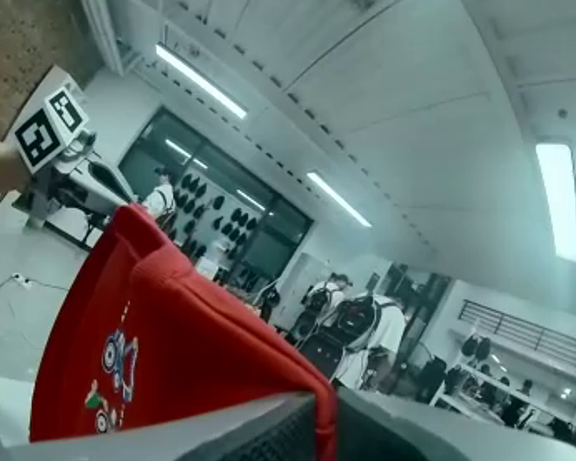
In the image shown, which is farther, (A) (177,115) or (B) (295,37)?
(A) (177,115)

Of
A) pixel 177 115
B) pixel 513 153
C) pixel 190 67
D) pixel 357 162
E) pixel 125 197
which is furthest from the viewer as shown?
pixel 177 115

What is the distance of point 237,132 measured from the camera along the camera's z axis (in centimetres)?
431.4

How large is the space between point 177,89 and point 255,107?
1645 mm

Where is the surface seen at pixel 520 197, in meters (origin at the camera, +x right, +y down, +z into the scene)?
(1.916, -0.352, 1.593)

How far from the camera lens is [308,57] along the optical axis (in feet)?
6.237

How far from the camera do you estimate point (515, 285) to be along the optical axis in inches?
103.93

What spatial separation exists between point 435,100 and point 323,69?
0.932m

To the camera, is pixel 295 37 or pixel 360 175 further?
pixel 360 175

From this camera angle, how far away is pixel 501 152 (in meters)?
1.431

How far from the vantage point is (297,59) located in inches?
78.33

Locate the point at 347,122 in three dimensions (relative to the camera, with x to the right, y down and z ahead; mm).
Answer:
(558, -1083, 2383)

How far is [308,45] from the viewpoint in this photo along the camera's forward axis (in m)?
1.786

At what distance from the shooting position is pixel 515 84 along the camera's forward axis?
98.2 centimetres

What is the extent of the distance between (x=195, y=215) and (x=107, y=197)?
4366mm

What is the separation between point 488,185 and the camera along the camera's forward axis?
5.834 ft

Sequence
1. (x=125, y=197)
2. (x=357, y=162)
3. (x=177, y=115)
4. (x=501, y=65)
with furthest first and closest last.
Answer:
1. (x=177, y=115)
2. (x=357, y=162)
3. (x=501, y=65)
4. (x=125, y=197)

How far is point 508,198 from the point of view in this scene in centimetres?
171.2

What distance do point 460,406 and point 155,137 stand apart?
5.793m

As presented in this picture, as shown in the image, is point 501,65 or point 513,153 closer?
point 501,65

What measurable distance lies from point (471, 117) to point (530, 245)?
1645mm

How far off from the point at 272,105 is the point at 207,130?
2.166m

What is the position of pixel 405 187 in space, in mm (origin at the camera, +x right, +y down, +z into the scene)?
(1344, -534, 2724)
